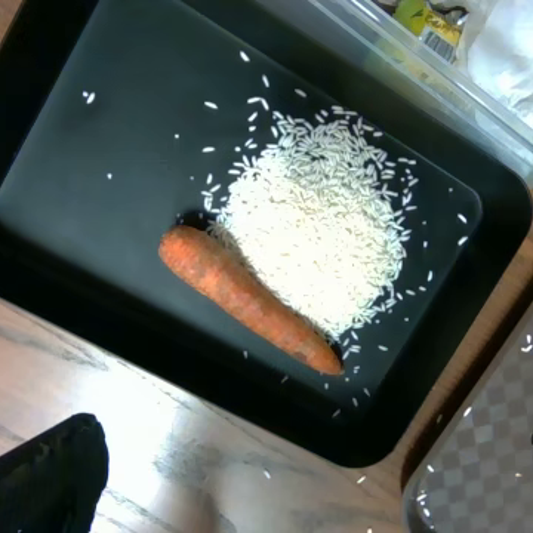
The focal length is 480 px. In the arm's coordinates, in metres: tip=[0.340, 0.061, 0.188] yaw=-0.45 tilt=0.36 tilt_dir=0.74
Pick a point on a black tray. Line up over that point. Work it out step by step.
Black tray: pixel (49, 209)
Going straight down, the gripper lands at: (271, 285)
Gap right in the image ≈ -0.124 m
Gap up in the image ≈ 0.042 m
Image right, in the arm's axes = (cos(yaw), sin(yaw)) = (cos(-0.45), sin(-0.45)) = (0.900, -0.435)
Image up, in the arm's axes = (-sin(yaw), cos(yaw)) = (0.435, 0.900)
Move = gap right × image right + gap up × image up = -0.124 × (0.900, -0.435) + 0.042 × (0.435, 0.900) = (-0.093, 0.092) m
Target = tip + move = (0.340, 0.061) + (-0.093, 0.092) = (0.247, 0.153) m
Length of the move = √((-0.093)² + 0.092²) = 0.131 m
Lined up to begin with (within 0.02 m)? 0.131 ≥ 0.02, so no
